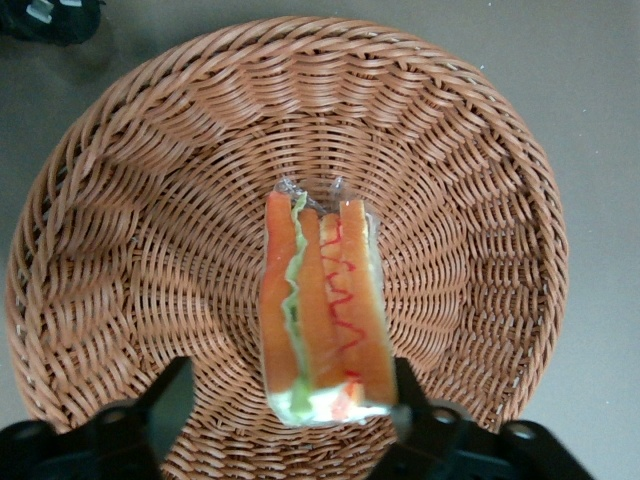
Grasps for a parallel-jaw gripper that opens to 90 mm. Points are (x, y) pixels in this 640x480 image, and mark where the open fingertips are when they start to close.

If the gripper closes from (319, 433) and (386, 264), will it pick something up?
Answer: Yes

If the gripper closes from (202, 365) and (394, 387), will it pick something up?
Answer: Yes

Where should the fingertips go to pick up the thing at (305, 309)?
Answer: [[236, 343], [391, 362]]

